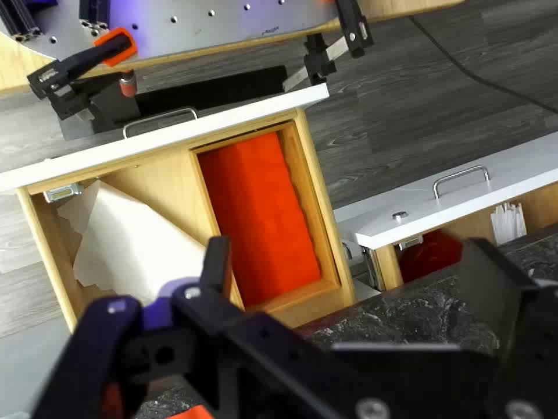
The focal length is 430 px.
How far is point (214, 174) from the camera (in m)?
0.634
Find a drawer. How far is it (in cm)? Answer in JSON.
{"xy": [147, 164], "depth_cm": 61.6}
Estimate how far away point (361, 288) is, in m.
0.721
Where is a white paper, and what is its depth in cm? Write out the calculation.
Position in the image: (139, 254)
Edges: (103, 288), (148, 206)
Span in pixels = sqrt((148 - 103)**2 + (288 - 206)**2) = 94 px
Physical span ~ 13.5 cm
Distance from the camera = focal length * physical span / span in pixels = 430 * 13.5 / 94 = 61.8 cm
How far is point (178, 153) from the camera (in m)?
0.607
